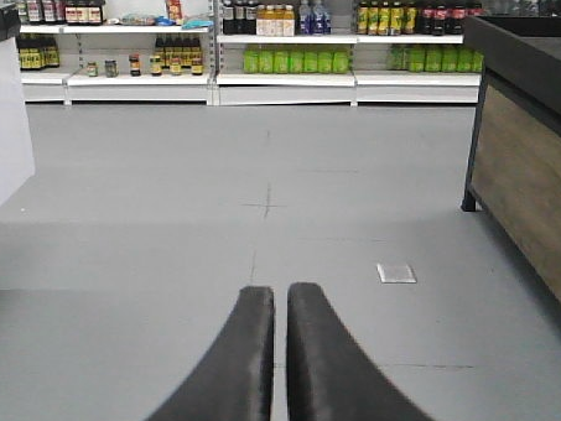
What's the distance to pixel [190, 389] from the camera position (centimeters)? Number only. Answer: 8.3
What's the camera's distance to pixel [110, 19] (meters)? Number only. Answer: 4.044
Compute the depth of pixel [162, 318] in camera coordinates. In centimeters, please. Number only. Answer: 178.6
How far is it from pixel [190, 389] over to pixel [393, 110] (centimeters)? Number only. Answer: 387.8
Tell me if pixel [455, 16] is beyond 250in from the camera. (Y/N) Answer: N
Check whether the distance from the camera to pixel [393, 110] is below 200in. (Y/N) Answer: Y
